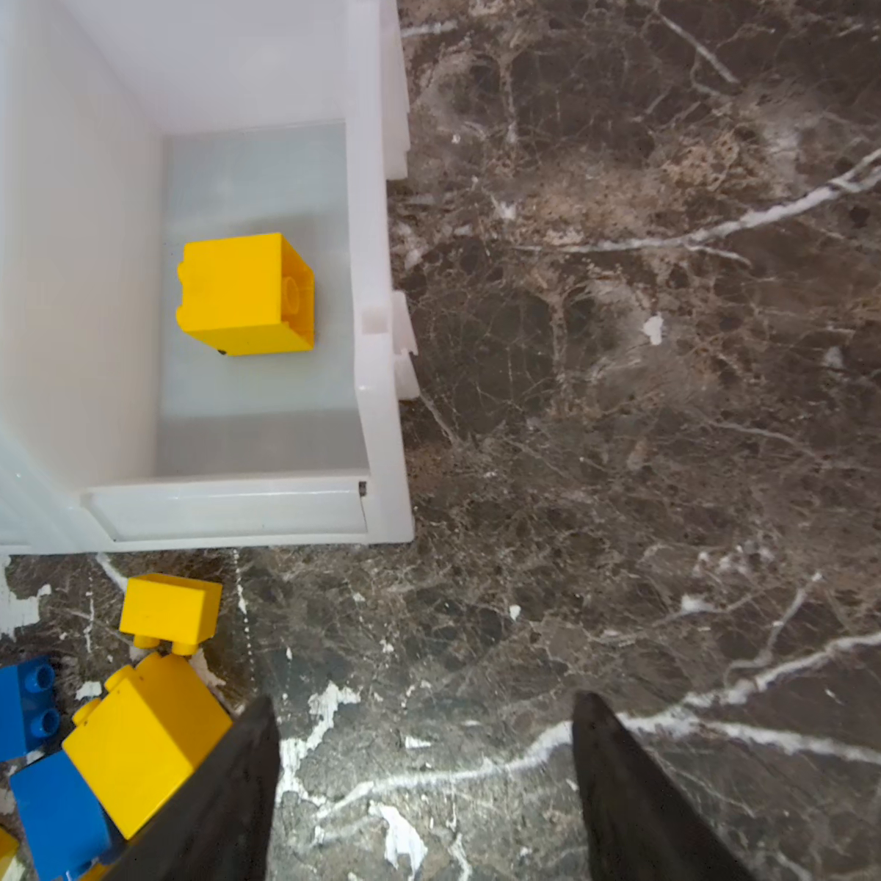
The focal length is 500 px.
To come at the yellow brick @ (169,607) from its side facing away from the gripper, should you approach it from its right or left, in the camera's view?
Left.

Turning the picture 90 degrees anticlockwise into portrait, which half would hold the yellow brick @ (169,607), the bottom or top?
Bottom.

Suppose someone nudged the yellow lego @ (247,283) farther from the gripper. In the camera's view, would it shift right or left?
Left.

I want to add a text label beside the yellow lego @ (247,283) on its side away from the gripper. Should it go to the left or right of the yellow lego @ (247,283)?
Left.

